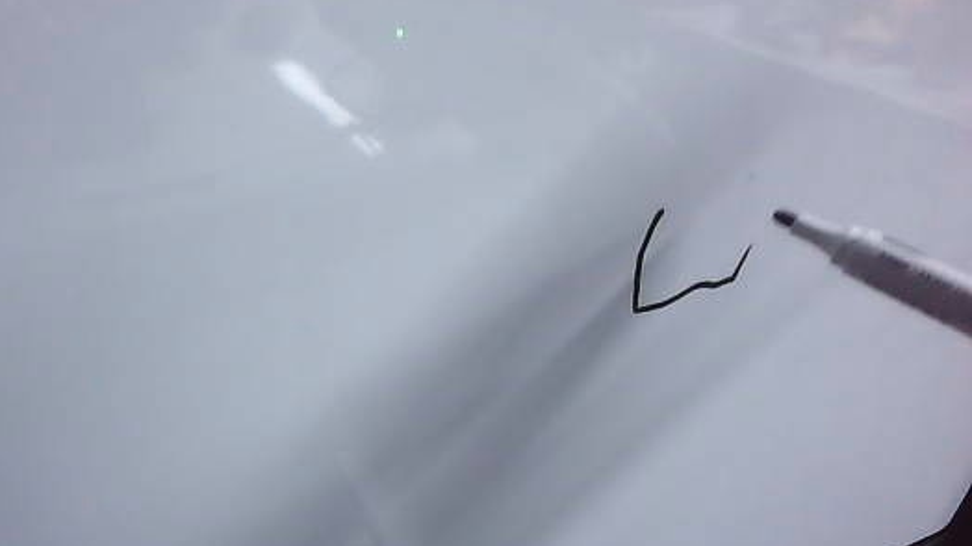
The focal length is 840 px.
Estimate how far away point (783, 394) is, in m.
0.379
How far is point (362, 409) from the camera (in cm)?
28.0
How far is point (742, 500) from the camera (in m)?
0.419
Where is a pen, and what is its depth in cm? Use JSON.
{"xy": [880, 260], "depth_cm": 23.8}
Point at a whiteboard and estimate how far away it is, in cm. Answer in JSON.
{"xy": [223, 201], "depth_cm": 22.1}
